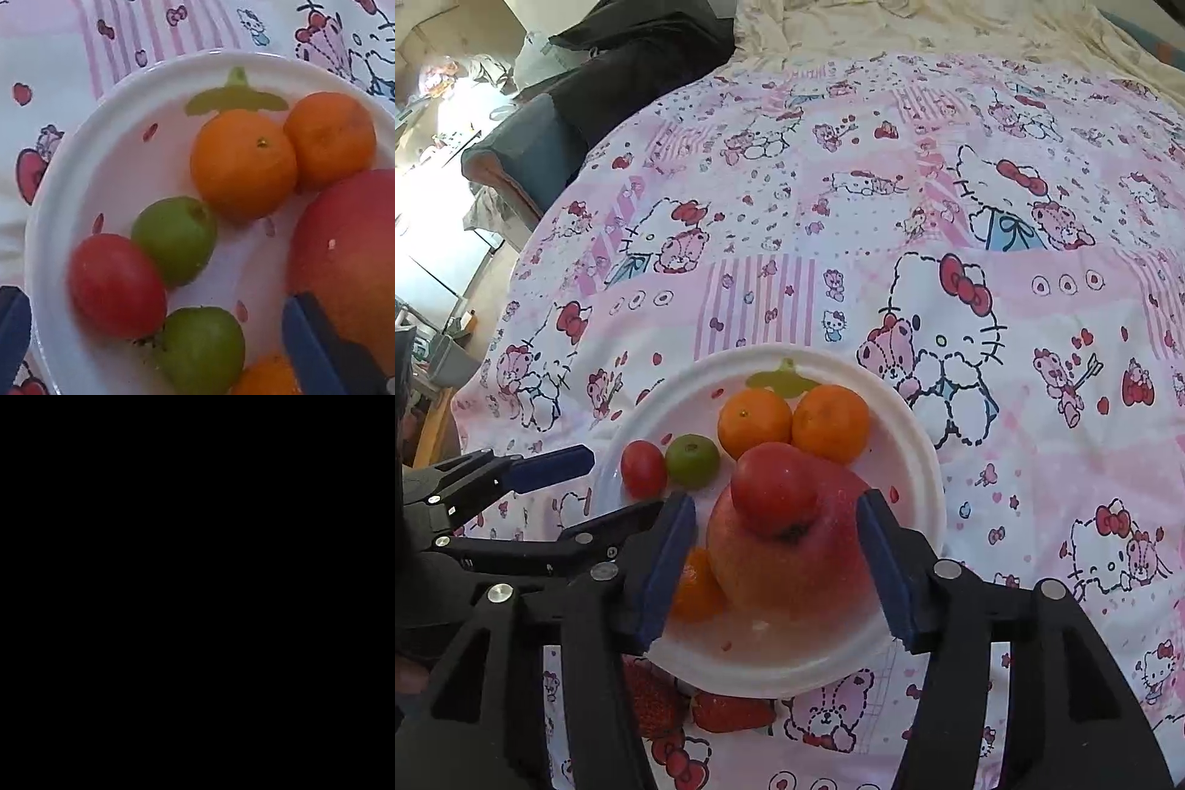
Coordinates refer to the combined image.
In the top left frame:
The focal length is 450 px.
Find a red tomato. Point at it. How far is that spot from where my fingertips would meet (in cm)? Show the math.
Where the fingertips would meet: at (153, 298), depth ~ 13.1 cm
Red tomato: at (116, 287), depth ~ 13.7 cm
Forward = object depth - fingertip depth = 13.7 - 13.1 = 0.6 cm
Right of the fingertips ~ -1.2 cm
Down from the fingertips ~ -0.2 cm
Distance = sqrt(forward**2 + right**2 + down**2) = sqrt(0.6**2 + (-1.2)**2 + (-0.2)**2) = 1.4 cm
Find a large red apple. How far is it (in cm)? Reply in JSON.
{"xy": [379, 267], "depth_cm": 12.5}
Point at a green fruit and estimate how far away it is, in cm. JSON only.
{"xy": [201, 362], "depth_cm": 13.8}
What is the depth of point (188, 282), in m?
0.161
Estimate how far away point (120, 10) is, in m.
0.194
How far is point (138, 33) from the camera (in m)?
0.194
